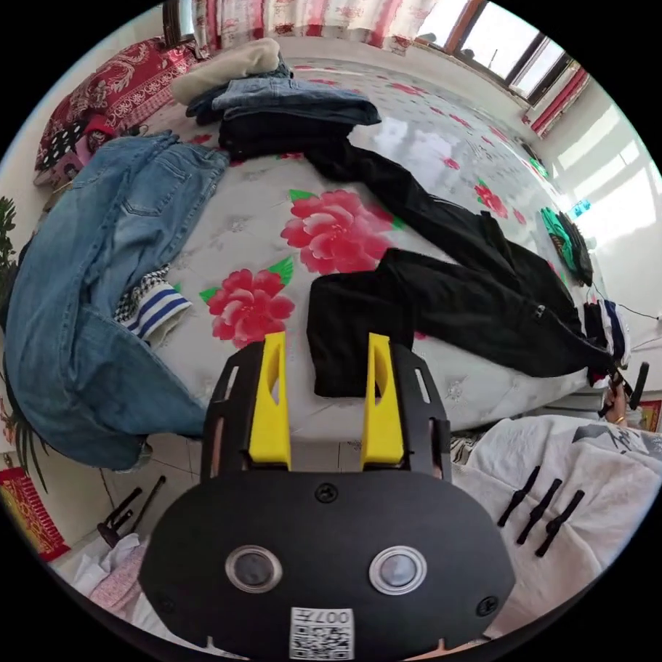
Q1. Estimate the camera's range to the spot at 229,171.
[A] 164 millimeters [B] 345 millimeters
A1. B

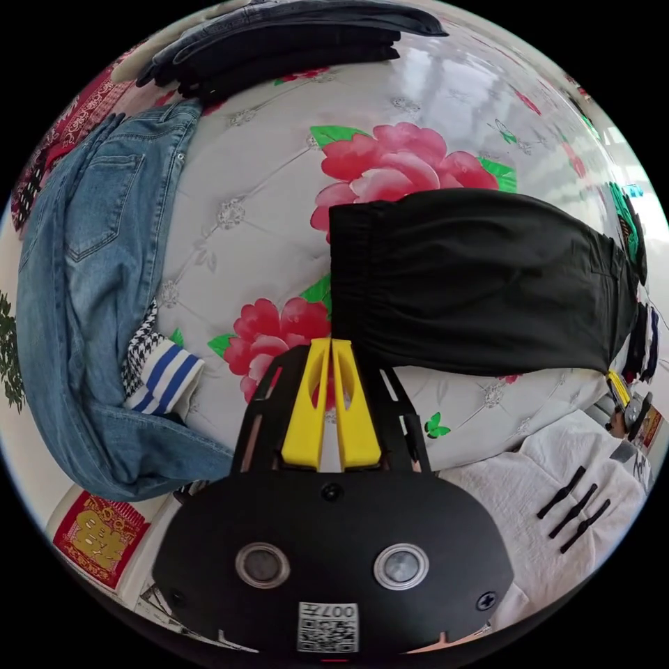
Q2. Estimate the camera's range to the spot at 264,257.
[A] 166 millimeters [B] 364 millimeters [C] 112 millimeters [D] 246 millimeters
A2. A

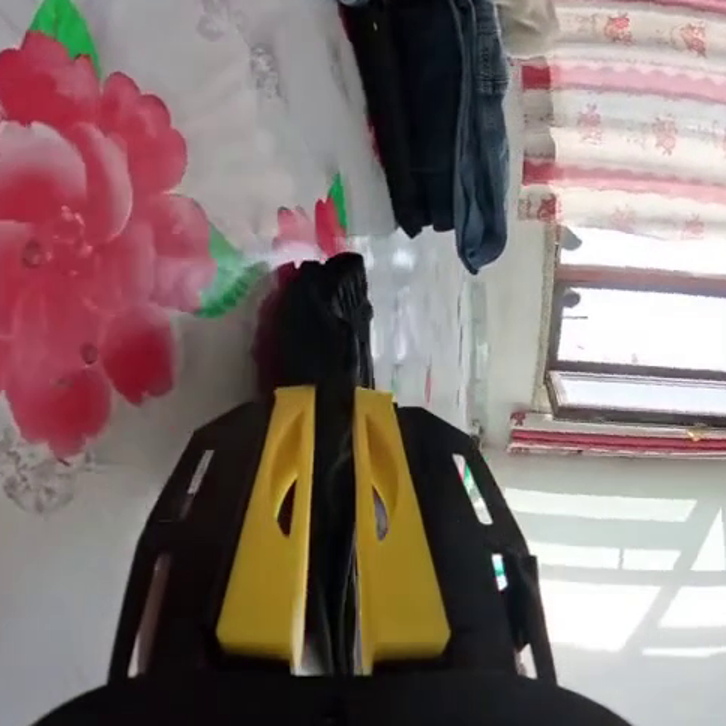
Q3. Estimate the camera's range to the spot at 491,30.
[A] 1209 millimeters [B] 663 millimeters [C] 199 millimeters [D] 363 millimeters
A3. D

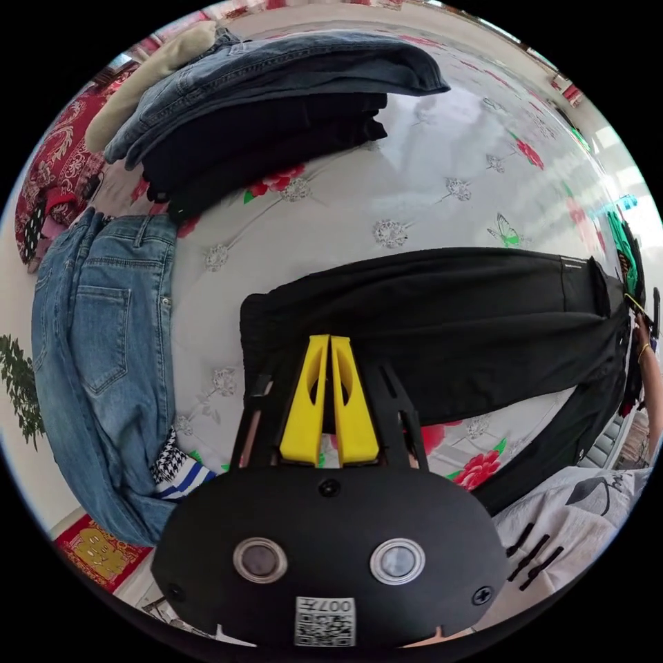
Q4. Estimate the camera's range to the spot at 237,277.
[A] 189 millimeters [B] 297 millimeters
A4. A

